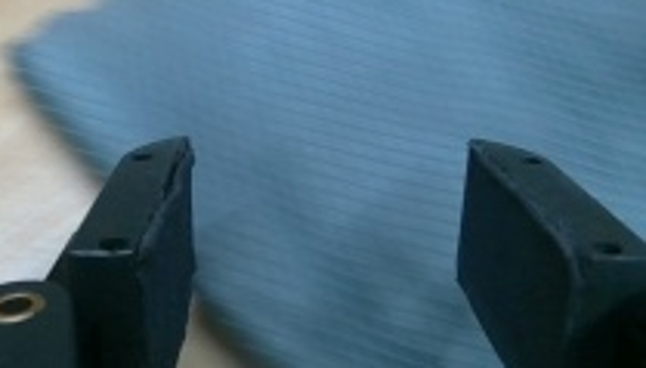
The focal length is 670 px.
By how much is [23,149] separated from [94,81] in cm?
2.0

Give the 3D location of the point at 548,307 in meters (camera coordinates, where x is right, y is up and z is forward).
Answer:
(0.024, -0.013, 0.075)

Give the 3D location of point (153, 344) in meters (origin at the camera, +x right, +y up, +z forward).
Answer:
(-0.019, -0.018, 0.073)

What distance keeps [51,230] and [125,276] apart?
0.190ft

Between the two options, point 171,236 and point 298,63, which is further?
point 298,63

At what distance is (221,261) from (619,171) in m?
0.076

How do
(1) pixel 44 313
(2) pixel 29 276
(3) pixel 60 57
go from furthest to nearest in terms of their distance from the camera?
(3) pixel 60 57, (2) pixel 29 276, (1) pixel 44 313

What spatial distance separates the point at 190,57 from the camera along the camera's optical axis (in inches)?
5.43

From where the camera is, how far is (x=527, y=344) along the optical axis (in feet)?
0.261

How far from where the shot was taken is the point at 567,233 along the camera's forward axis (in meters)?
0.073

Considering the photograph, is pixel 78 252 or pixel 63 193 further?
pixel 63 193

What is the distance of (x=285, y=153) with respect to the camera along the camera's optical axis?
0.130m

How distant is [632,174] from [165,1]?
101mm

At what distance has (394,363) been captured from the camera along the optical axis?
0.112 metres

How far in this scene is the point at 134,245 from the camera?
0.069 meters

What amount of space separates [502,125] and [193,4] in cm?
7.0

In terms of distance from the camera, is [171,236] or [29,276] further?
[29,276]

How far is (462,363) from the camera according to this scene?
0.107 meters

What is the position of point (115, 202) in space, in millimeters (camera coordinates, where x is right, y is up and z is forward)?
(-25, -2, 78)

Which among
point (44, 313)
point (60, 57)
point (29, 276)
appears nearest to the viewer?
point (44, 313)

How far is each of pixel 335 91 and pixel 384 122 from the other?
0.012 meters

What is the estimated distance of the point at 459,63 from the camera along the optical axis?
142 mm

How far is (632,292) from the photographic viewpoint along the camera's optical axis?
0.070 metres
